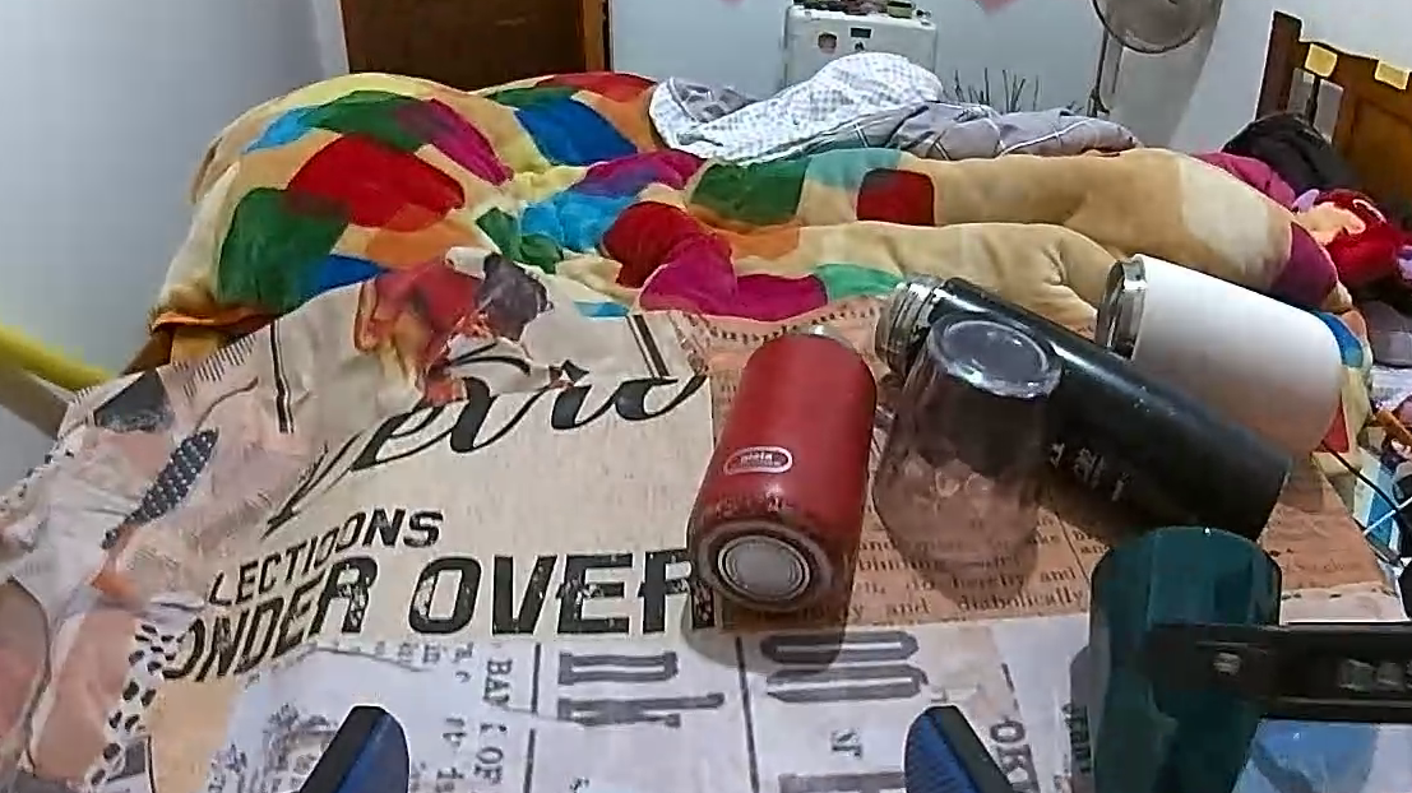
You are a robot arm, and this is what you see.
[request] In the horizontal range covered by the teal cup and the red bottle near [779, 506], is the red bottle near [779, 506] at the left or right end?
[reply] Left.
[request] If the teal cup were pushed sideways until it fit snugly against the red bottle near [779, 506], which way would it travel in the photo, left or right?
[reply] Left.
